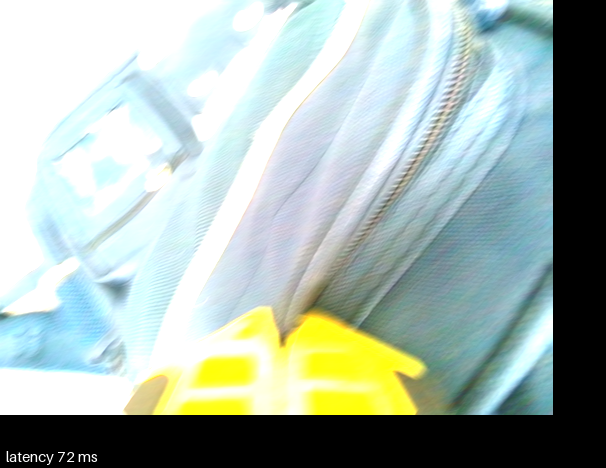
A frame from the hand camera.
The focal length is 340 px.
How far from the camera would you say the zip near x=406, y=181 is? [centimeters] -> 7.8
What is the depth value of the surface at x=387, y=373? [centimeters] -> 6.2
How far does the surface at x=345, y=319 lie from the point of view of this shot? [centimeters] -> 8.2
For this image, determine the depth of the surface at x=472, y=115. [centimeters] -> 7.7
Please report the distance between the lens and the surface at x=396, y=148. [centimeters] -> 7.4
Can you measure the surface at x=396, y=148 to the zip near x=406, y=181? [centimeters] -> 0.9
